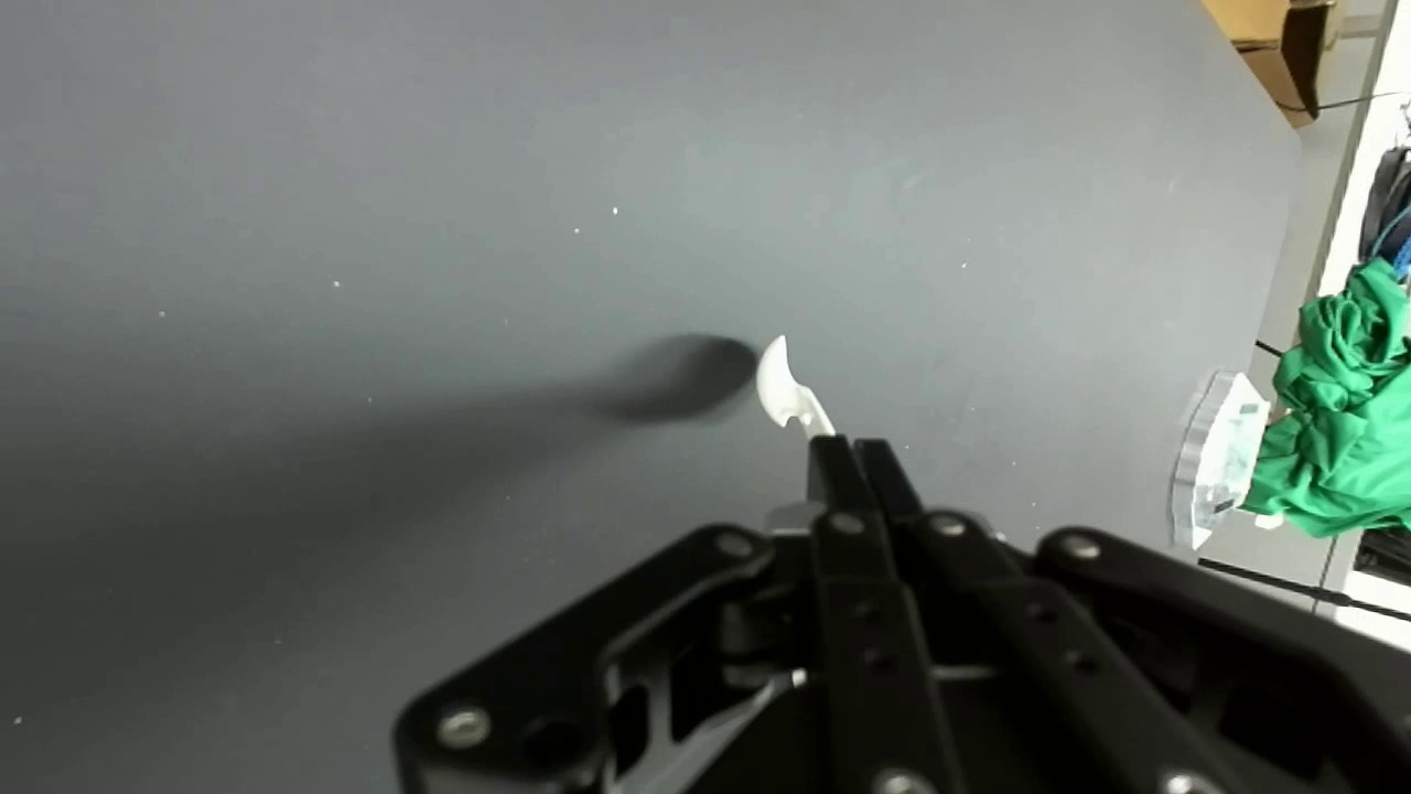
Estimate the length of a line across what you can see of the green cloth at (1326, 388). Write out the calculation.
Physical size ≈ 46.3 cm
Edges: (1326, 296), (1326, 537)
Size in the image = 537 - 296 = 241 px
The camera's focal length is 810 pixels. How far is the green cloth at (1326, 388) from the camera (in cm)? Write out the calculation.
Distance from the camera = focal length × physical size / size in the image = 810 × 46.3 / 241 = 155.6 cm
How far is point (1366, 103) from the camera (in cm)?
216.4
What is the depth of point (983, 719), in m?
0.090
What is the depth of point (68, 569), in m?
0.170
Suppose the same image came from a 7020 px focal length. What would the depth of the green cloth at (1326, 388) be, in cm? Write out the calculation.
Distance from the camera = focal length × physical size / size in the image = 7020 × 46.3 / 241 = 1348.7 cm
